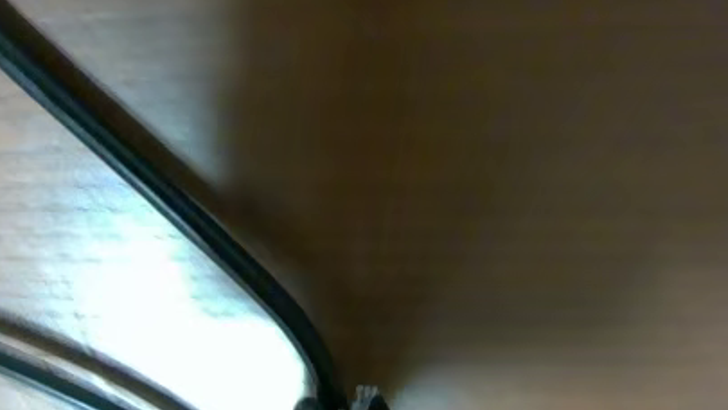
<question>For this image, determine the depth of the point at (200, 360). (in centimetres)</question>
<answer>9.2 cm</answer>
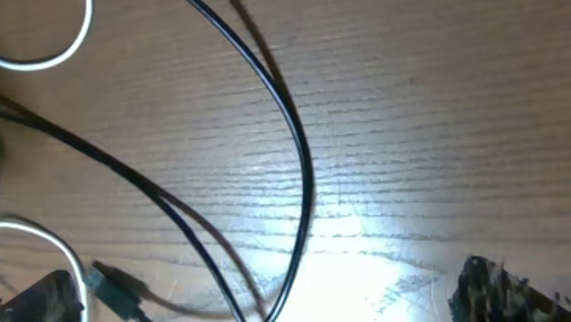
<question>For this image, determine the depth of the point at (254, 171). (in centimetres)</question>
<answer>26.9 cm</answer>
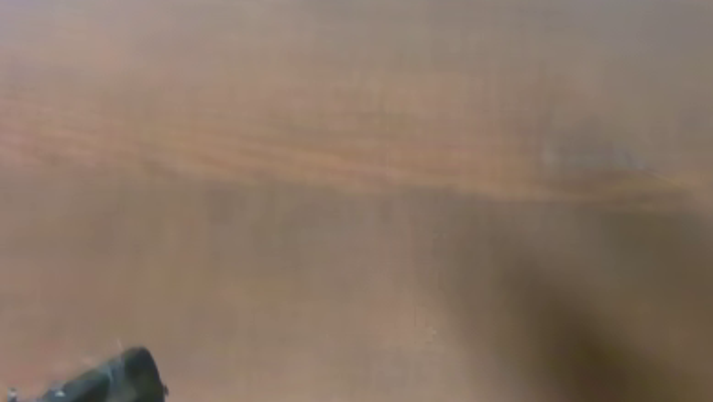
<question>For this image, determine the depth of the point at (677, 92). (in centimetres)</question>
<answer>45.8 cm</answer>
